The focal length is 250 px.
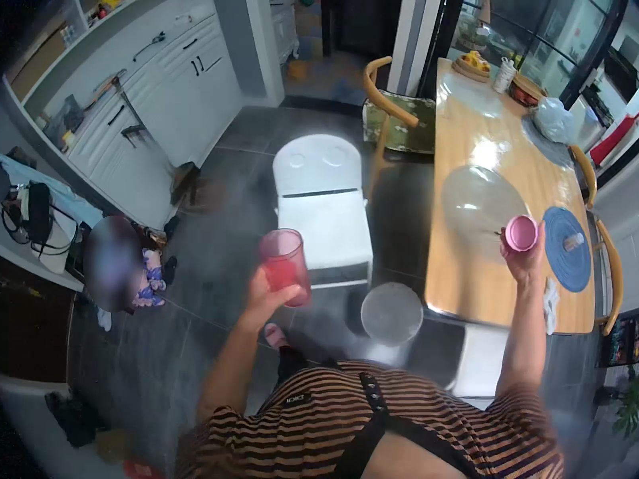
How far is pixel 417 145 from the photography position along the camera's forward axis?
1.10 meters

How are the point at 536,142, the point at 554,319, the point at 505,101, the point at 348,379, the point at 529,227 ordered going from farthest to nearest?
the point at 505,101
the point at 536,142
the point at 554,319
the point at 529,227
the point at 348,379

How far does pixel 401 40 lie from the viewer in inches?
38.59

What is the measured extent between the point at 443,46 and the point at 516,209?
3.467 ft

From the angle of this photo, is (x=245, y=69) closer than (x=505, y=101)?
No

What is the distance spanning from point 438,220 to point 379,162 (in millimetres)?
545

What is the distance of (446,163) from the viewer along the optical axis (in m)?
0.69

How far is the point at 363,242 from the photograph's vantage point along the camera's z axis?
828mm

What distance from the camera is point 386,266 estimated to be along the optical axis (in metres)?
1.14

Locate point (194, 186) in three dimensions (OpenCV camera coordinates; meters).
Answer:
(-0.841, -0.350, 1.468)

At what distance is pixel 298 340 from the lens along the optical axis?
46.37 inches

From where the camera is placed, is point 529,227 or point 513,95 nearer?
point 529,227

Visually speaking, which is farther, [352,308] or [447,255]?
[352,308]

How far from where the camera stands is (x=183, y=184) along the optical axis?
4.372ft

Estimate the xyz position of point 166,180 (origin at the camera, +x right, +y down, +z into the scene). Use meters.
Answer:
(-0.881, -0.334, 1.188)

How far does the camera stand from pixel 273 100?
5.408 feet

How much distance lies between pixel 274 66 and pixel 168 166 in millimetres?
1046

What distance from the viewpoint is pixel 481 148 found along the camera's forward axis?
0.71 metres

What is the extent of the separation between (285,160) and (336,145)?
170 millimetres

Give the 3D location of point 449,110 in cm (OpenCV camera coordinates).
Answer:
(50.7, -51.9, 78.3)

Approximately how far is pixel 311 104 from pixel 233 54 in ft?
2.47

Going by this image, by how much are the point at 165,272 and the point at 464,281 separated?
156.9cm

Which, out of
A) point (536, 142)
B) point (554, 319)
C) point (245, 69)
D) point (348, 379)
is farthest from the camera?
point (245, 69)
